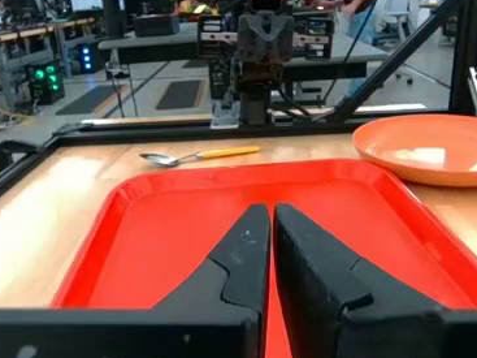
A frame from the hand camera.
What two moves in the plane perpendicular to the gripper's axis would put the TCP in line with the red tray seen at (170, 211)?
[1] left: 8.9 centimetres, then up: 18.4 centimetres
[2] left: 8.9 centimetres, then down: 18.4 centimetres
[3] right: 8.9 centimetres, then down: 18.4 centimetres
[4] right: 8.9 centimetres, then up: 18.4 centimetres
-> [2]
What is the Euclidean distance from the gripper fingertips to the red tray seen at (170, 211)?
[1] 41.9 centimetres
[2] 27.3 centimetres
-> [1]
